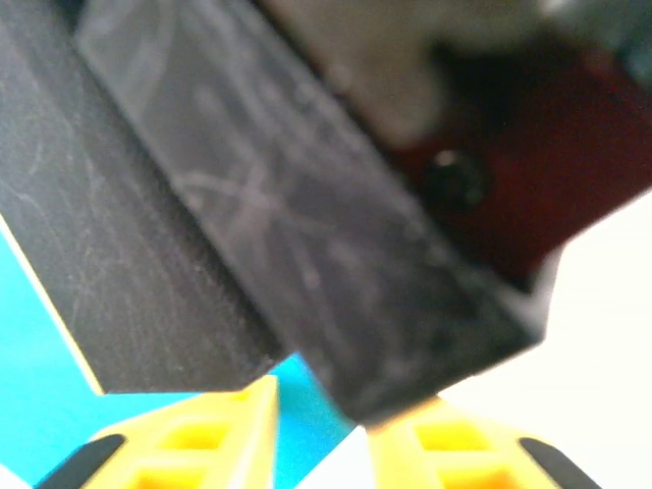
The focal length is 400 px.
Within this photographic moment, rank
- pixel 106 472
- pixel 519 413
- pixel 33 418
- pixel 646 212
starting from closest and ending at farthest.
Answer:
1. pixel 106 472
2. pixel 33 418
3. pixel 519 413
4. pixel 646 212

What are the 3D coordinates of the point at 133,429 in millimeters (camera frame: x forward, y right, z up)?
(65, -30, -30)

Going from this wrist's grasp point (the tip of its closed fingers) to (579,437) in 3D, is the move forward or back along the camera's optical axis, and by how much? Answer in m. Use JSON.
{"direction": "forward", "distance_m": 0.058}

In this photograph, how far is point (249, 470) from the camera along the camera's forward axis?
66 mm

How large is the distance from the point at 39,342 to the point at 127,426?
0.085m

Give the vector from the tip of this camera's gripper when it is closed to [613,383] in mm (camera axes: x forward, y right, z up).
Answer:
(65, 117, -20)

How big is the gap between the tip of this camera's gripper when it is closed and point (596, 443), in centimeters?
12.7

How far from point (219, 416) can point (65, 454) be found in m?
0.087

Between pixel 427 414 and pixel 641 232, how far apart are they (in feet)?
0.550

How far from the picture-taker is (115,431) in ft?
0.212

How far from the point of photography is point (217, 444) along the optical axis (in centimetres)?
7.1

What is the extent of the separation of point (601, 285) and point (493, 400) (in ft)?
0.232

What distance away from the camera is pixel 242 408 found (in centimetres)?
7.3

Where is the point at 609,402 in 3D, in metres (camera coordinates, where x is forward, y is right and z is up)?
(0.157, 0.115, -0.061)

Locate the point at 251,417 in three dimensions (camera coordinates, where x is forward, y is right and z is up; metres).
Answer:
(0.070, -0.012, -0.030)

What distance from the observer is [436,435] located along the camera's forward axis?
2.82 inches

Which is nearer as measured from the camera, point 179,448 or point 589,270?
point 179,448

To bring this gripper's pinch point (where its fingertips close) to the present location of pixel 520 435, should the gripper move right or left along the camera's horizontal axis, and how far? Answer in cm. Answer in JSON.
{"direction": "right", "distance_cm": 3.2}

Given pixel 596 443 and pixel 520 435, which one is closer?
pixel 520 435

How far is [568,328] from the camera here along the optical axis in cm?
16.1

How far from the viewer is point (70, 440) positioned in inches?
4.88

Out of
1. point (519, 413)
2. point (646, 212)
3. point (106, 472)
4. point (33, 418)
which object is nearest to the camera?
point (106, 472)

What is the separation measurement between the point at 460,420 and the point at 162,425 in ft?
0.170

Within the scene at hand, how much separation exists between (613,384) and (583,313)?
3.0 centimetres

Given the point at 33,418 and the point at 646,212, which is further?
the point at 646,212

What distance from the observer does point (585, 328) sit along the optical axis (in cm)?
16.2

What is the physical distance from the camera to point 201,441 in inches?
2.86
